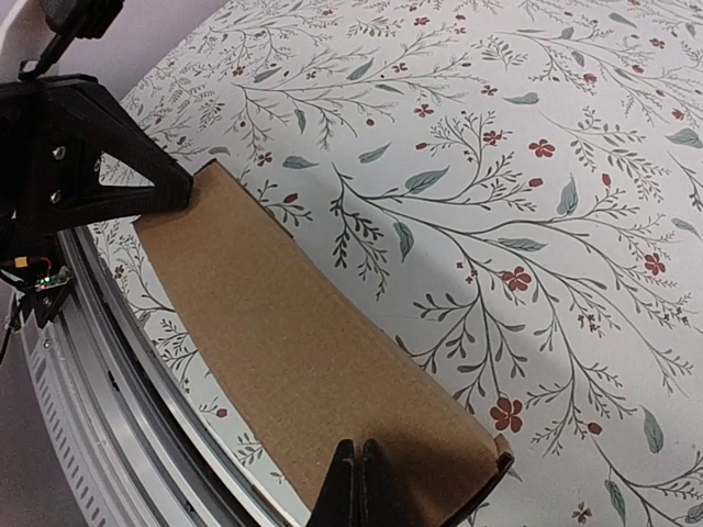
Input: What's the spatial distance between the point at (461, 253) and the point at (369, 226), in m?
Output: 0.061
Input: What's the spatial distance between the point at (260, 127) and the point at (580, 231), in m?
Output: 0.268
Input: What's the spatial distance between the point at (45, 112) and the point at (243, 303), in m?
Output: 0.117
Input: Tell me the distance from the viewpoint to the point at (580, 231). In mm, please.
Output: 192
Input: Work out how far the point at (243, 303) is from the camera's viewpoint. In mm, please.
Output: 127
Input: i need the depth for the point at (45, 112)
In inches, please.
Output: 4.3
